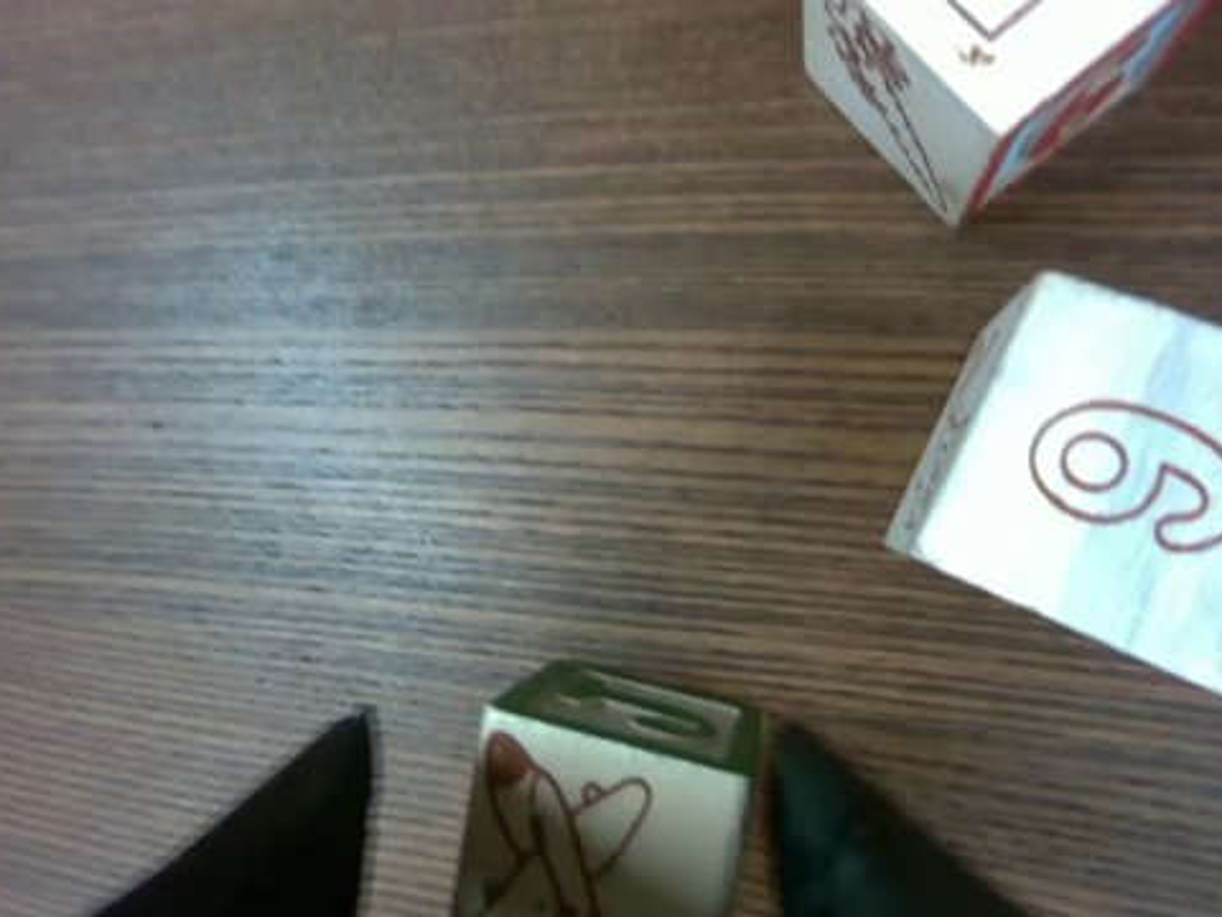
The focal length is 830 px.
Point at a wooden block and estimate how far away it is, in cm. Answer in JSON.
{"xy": [1144, 454], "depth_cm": 7.4}
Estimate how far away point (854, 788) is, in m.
0.075
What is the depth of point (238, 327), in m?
0.137
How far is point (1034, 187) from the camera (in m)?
0.105
